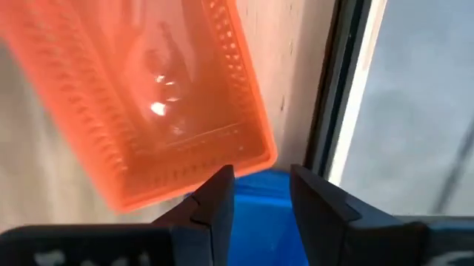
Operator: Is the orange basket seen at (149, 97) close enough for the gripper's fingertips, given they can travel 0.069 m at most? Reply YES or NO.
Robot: NO
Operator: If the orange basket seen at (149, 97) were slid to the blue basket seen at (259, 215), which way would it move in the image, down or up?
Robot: down
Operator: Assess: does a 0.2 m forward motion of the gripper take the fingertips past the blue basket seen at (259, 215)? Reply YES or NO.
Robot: YES
